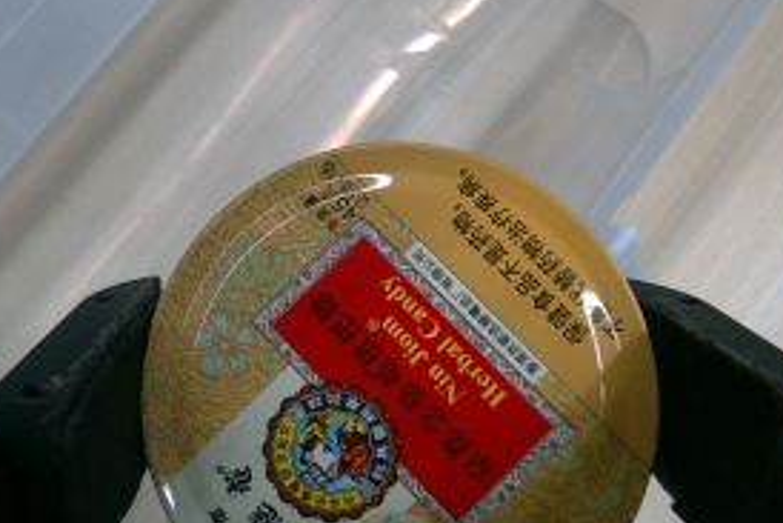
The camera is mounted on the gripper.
3D dist the red label located at <370, 335> to the round candy tin located at <401, 410> (centimetres): 1
length estimate for the red label (centimetres): 3
the red label observed depth (centimetres): 8
